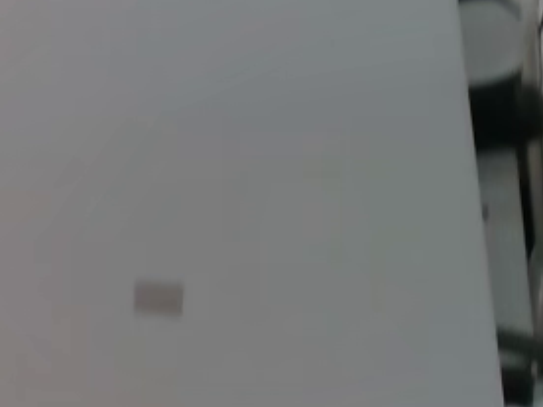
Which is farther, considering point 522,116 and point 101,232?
point 522,116

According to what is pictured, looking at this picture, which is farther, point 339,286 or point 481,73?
point 481,73

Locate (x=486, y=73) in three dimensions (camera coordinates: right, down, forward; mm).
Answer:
(399, -241, 2220)

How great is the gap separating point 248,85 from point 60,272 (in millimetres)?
160

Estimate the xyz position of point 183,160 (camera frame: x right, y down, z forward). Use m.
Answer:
(-0.052, -0.026, 0.709)

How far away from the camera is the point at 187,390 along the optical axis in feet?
2.403

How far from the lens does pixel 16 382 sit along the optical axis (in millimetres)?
734

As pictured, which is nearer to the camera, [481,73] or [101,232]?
[101,232]

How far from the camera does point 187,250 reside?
71.8 centimetres

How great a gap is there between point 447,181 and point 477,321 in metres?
0.088

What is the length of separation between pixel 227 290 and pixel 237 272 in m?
0.013

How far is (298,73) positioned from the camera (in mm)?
699

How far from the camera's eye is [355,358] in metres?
0.727

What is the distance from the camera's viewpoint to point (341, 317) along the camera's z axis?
0.723m

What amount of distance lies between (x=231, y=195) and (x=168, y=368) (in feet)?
0.375

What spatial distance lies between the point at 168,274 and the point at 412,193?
0.154m

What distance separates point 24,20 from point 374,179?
8.81 inches

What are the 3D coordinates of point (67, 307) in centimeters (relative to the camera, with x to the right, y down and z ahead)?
(-12.3, 6.3, 72.6)

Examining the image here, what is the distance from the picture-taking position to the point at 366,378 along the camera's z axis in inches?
28.69

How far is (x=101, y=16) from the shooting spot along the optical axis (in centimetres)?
69.6

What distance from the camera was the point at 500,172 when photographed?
2384 millimetres
